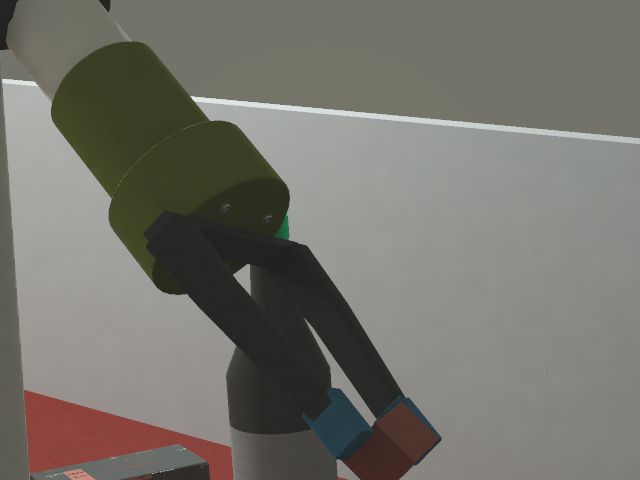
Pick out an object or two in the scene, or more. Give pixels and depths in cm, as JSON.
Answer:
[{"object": "block", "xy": [392, 446], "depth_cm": 85.3}]

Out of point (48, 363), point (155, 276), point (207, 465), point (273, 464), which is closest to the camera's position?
point (155, 276)

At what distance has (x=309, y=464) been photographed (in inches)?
60.94

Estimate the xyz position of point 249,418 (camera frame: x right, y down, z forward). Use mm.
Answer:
(-50, 127, 1543)

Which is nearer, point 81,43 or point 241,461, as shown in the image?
point 81,43

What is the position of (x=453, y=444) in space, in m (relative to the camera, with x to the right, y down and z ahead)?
(0.111, 0.170, 1.799)

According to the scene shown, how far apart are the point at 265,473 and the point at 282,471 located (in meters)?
0.013

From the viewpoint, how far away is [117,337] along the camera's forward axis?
2133 millimetres

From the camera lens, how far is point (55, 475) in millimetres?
1731

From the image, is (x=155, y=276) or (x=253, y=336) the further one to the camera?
(x=155, y=276)

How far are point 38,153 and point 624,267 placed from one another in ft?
2.497

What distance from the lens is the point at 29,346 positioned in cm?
225.4

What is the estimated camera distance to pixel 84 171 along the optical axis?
212.2cm

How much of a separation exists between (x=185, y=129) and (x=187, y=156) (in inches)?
0.56

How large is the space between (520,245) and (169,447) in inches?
13.33

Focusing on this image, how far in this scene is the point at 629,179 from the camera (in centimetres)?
160.4

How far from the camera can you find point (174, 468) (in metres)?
1.729

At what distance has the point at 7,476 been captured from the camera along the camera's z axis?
1.272 m
